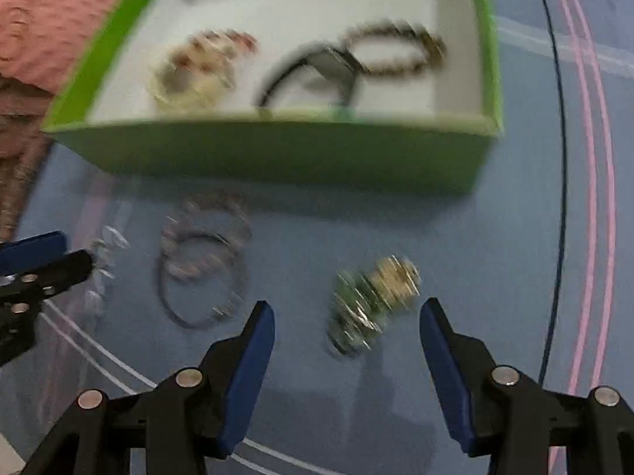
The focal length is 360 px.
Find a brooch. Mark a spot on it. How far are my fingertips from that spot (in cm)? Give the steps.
Where the fingertips would meet: pixel (352, 316), depth ≈ 12.9 cm
Brooch: pixel (375, 304), depth ≈ 17.4 cm
Ahead = object depth - fingertip depth = 17.4 - 12.9 = 4.5 cm
Right of the fingertips ≈ 1.2 cm
Down from the fingertips ≈ 0.6 cm
Distance = sqrt(ahead^2 + right^2 + down^2) = sqrt(4.5^2 + 1.2^2 + 0.6^2) = 4.7 cm
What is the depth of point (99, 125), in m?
0.16
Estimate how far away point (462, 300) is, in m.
0.17
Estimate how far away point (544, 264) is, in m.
0.17
